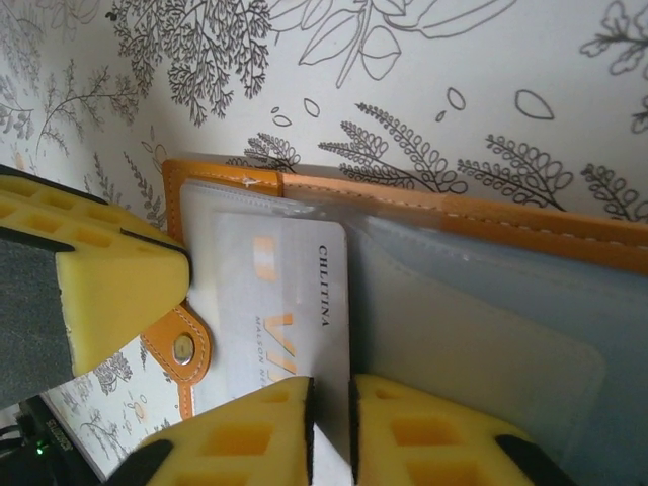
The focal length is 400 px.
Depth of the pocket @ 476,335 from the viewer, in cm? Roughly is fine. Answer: about 7 centimeters
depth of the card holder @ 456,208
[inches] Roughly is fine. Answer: about 3 inches
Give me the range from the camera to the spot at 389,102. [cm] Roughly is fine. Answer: about 8 centimeters
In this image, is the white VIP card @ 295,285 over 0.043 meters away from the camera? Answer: yep
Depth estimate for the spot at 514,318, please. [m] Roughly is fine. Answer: about 0.07 meters
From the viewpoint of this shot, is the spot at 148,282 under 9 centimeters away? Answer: nope
